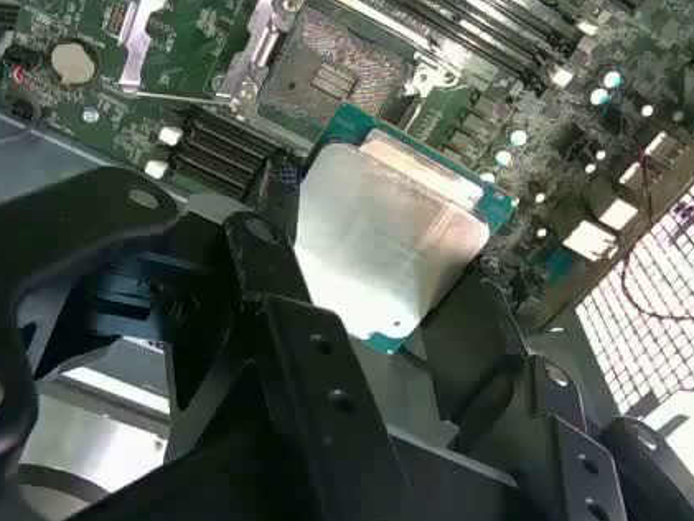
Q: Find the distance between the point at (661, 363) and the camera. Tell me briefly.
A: Roughly 27.8 centimetres from the viewpoint.
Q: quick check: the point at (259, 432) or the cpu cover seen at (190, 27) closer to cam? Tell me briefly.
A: The point at (259, 432) is in front.
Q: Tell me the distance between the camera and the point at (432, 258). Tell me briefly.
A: Depth: 14.7 centimetres.
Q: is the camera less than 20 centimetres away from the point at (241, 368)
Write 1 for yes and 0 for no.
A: 1
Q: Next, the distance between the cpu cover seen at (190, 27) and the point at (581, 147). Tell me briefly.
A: Just about 19.7 centimetres.
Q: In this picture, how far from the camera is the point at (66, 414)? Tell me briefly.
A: About 39.7 centimetres from the camera.
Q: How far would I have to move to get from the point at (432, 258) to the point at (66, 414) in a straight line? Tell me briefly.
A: 32.9 centimetres or so.
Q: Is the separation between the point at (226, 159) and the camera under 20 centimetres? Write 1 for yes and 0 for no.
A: 0
